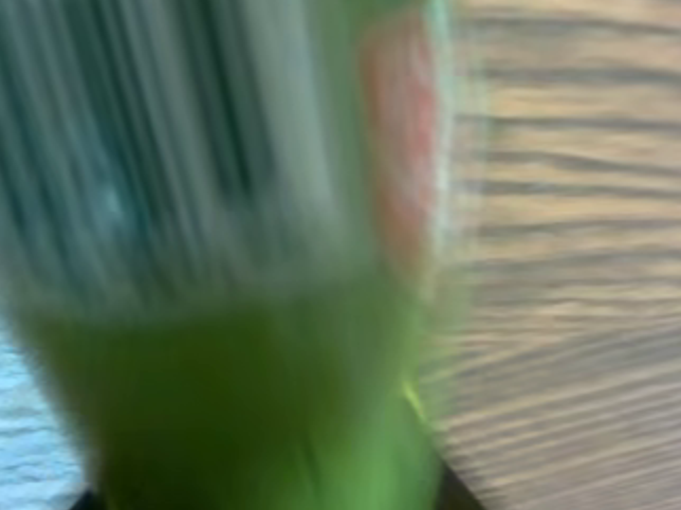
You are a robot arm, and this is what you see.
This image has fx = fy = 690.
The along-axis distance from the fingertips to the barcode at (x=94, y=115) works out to 1.3 centimeters.
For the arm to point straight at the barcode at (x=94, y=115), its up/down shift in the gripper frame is 4.2 centimeters up.
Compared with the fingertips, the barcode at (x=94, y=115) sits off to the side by 2.4 centimeters left.
